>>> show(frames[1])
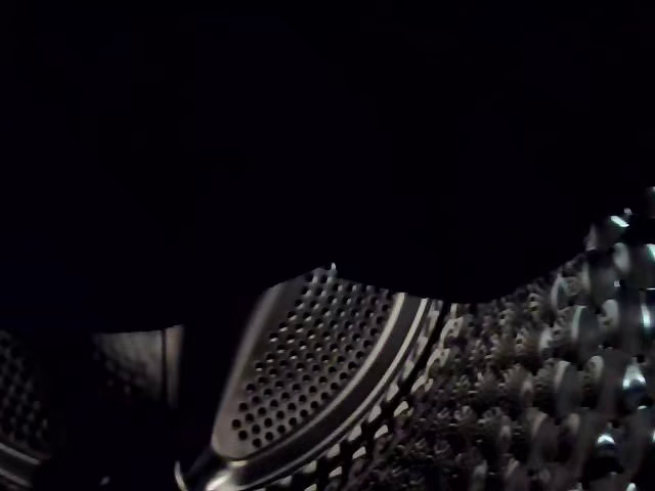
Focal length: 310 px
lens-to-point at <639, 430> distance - 3.2 in
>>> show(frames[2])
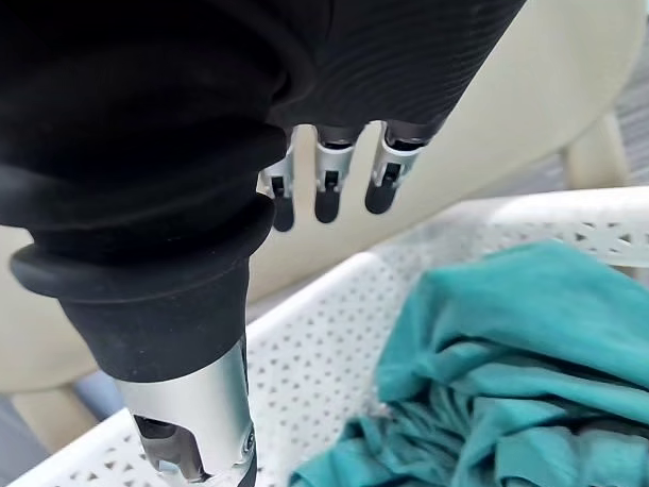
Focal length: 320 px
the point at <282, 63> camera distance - 2.0 in
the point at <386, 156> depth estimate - 5.0 in
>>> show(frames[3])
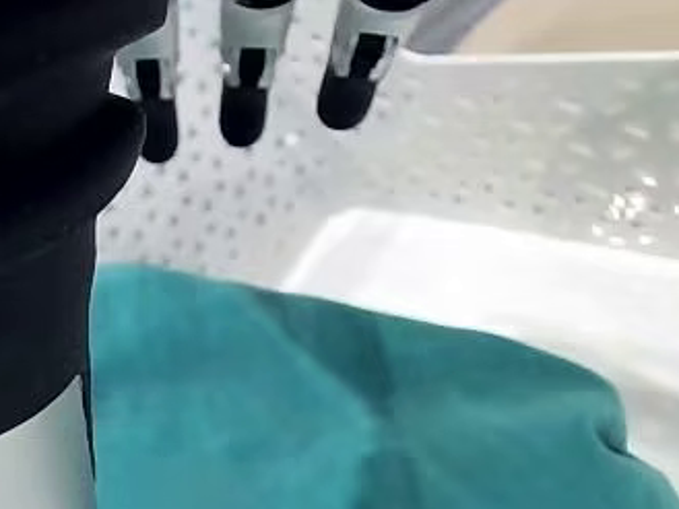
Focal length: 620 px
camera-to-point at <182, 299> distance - 10.1 in
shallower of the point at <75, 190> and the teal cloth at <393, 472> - The point at <75, 190>
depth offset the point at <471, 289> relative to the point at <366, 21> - 6.9 in
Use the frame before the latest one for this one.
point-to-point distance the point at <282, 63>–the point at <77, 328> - 2.3 in
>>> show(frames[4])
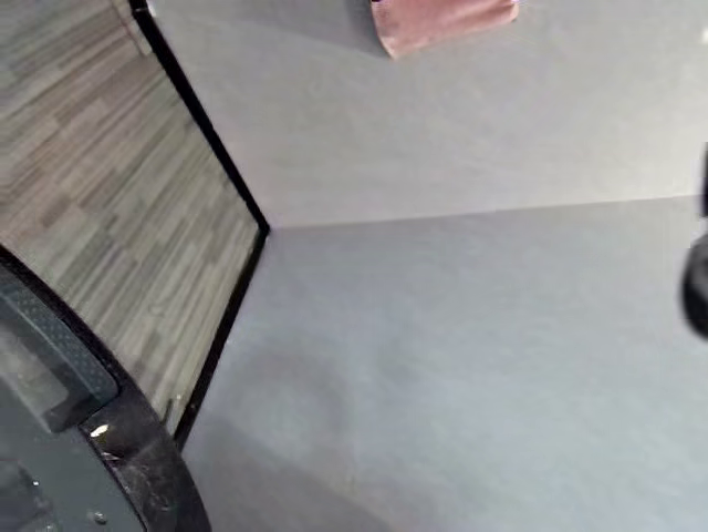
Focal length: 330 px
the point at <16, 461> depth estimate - 2.5 in
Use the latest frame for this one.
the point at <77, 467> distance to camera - 2.4 in
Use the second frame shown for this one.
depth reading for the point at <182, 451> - 2.9 in
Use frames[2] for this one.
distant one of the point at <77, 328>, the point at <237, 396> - The point at <237, 396>
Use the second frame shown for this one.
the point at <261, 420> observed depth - 8.7 in
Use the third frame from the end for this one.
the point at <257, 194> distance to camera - 2.5 in
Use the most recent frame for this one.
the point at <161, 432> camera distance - 3.0 in
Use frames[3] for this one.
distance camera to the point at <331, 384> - 9.4 in
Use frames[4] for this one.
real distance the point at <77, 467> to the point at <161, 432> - 0.6 in
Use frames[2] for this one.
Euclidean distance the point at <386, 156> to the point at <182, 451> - 4.5 in
